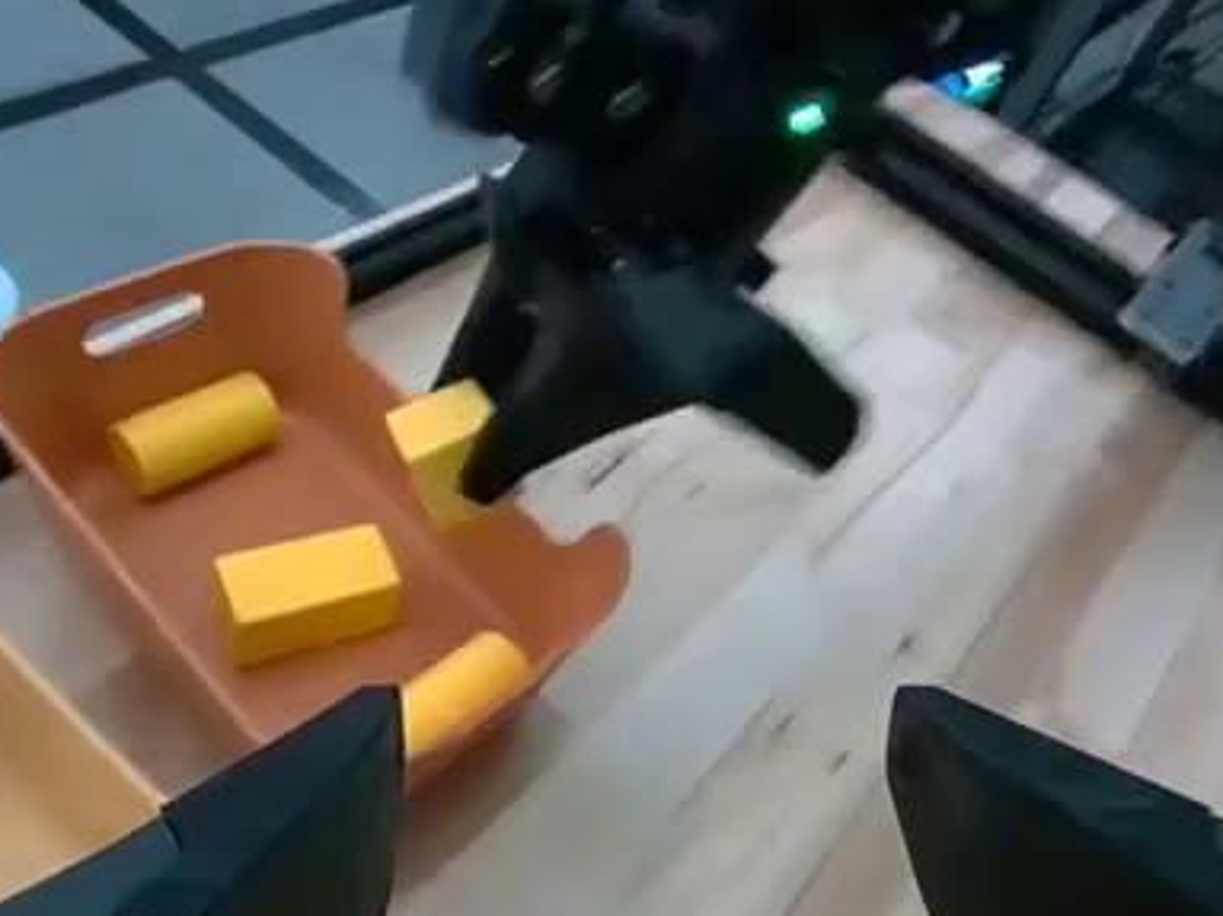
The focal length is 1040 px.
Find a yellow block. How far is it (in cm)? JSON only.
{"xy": [308, 588], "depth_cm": 36.6}
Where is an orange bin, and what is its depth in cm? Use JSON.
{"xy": [522, 585], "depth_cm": 39.9}
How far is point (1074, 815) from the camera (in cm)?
7.7
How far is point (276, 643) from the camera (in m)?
0.369
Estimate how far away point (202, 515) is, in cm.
40.6
